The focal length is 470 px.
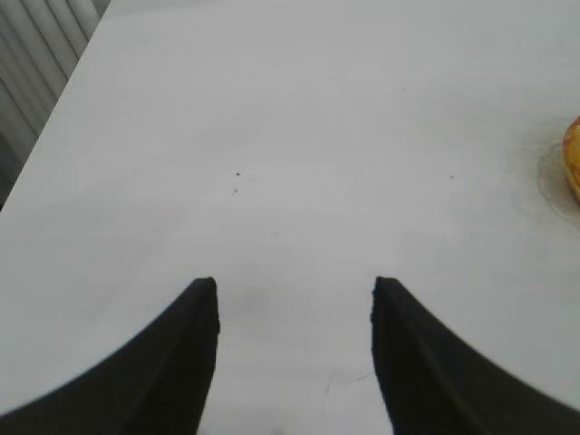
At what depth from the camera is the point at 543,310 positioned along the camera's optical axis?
251mm

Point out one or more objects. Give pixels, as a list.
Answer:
- basket (573, 163)

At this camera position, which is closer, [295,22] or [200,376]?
[200,376]

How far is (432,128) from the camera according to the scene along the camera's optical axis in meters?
0.332

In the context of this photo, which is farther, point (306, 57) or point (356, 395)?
point (306, 57)

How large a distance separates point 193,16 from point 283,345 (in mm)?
301

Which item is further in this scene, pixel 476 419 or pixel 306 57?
pixel 306 57

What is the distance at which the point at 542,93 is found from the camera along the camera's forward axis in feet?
1.129

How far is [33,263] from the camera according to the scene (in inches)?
10.70

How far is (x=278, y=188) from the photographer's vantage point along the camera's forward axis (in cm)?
30.3

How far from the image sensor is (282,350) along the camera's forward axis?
244mm

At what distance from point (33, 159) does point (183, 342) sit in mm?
281

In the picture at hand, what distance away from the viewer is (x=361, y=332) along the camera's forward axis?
24.9 centimetres

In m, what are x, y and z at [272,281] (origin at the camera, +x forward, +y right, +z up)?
(0.266, -0.013, -0.043)

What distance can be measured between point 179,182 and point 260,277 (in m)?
0.088

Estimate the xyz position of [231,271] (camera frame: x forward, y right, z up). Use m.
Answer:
(0.269, -0.037, -0.038)

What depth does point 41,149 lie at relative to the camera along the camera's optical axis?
0.323 m

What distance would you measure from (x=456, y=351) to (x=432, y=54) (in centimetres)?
34.0
